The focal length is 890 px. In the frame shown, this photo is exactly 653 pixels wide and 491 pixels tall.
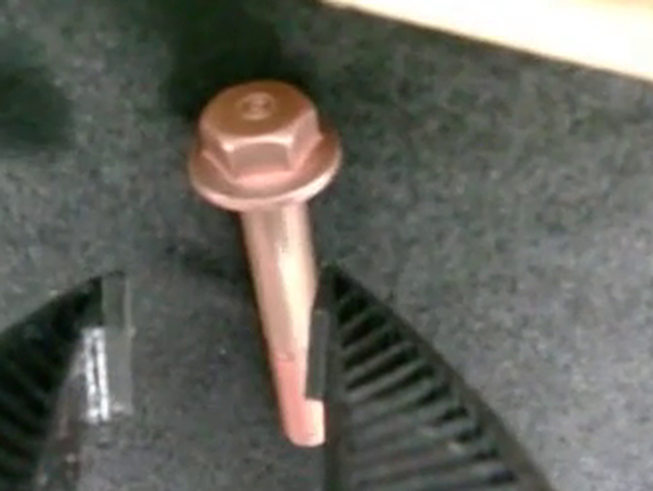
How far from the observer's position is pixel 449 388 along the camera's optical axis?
110 mm

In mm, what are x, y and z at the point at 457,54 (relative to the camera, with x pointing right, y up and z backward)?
(19, 28, -132)

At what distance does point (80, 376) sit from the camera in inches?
4.48

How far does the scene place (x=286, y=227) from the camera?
13.8cm

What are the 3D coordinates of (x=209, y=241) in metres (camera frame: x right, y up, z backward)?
(-0.019, 0.001, -0.146)

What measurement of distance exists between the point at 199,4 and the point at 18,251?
0.165ft

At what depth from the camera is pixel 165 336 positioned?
6.17 inches

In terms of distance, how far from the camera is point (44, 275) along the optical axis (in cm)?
14.5

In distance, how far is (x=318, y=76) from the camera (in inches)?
5.17

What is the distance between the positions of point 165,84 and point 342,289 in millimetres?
40

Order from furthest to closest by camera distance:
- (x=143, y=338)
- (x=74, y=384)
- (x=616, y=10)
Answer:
(x=143, y=338) → (x=74, y=384) → (x=616, y=10)

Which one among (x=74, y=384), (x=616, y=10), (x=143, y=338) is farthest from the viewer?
(x=143, y=338)

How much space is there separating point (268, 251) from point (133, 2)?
44mm

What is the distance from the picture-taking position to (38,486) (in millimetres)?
93

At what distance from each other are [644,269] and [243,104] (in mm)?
73

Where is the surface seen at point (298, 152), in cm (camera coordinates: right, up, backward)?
(-0.4, 1.3, -12.5)

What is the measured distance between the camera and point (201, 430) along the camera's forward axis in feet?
0.558

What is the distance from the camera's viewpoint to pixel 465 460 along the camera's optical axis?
99 mm

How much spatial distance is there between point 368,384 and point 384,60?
48 mm

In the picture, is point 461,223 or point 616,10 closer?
point 616,10

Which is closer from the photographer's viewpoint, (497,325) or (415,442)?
(415,442)

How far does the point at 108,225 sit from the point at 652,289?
9.0 centimetres

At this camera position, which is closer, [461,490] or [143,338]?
[461,490]
